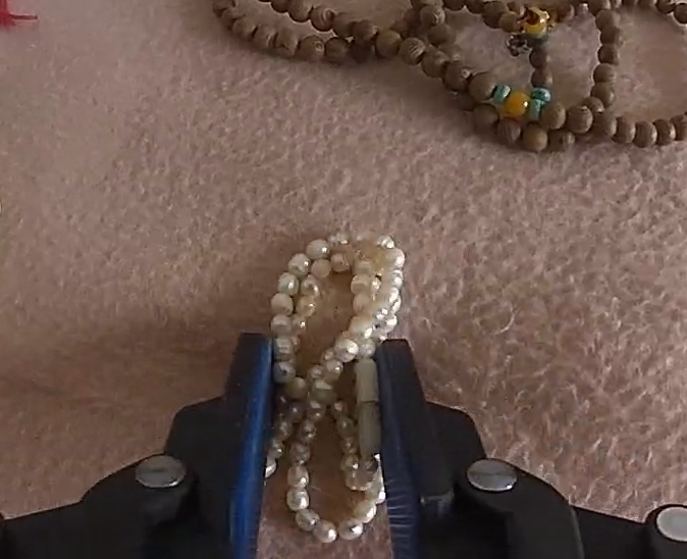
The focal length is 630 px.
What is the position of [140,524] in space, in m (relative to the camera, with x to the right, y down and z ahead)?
(-0.024, 0.031, 0.070)

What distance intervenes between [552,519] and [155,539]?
0.160 feet

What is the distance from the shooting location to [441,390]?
12.2 centimetres

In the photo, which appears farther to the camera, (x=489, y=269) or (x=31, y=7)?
(x=31, y=7)

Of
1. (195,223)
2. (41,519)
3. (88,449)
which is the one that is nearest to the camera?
(41,519)

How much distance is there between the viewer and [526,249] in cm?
13.5

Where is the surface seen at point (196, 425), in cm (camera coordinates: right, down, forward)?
(-2.1, 2.2, 9.0)

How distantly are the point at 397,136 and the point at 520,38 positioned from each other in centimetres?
4.3

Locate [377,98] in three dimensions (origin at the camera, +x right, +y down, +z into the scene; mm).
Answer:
(9, -45, 152)

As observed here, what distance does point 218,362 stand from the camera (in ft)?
0.408

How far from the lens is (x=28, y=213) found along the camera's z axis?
0.452 ft

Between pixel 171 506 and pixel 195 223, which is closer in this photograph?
pixel 171 506

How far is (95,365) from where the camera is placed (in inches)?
4.86

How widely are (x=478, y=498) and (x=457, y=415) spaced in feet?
0.066

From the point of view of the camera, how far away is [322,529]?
11.1 cm

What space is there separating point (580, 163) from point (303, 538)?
0.105m

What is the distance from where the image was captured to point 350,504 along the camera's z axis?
0.370 feet

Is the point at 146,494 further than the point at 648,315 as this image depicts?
No

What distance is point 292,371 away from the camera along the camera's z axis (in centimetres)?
12.0

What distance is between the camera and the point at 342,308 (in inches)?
5.05

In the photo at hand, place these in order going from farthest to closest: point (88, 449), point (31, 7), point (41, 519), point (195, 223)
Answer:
point (31, 7), point (195, 223), point (88, 449), point (41, 519)

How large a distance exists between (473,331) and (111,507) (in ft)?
0.263

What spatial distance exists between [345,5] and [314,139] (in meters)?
0.048
